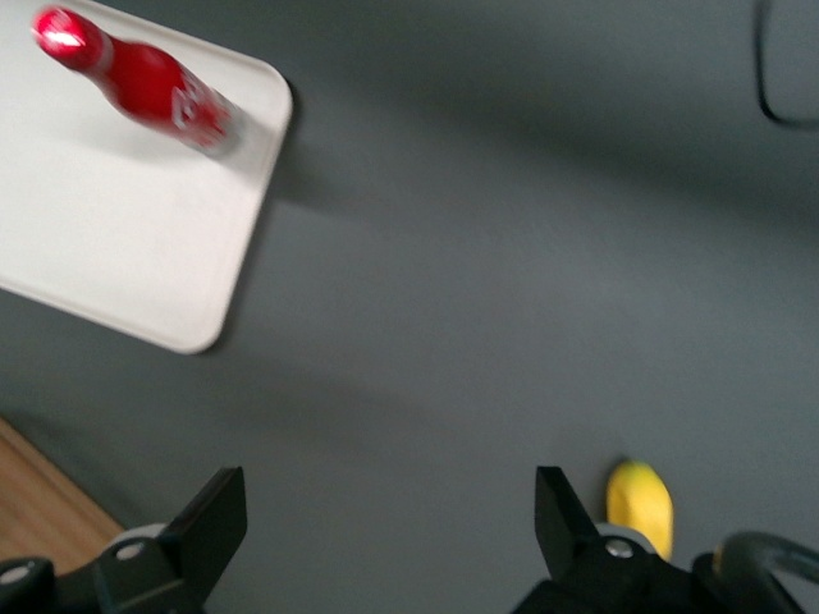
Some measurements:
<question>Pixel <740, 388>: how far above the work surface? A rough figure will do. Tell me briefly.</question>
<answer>It's 0 cm up.</answer>
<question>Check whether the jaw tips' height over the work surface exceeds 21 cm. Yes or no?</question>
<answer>yes</answer>
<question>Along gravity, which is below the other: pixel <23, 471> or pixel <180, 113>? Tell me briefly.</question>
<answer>Pixel <23, 471> is lower.</answer>
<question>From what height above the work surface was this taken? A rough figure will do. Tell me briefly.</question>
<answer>It's 45 cm up.</answer>
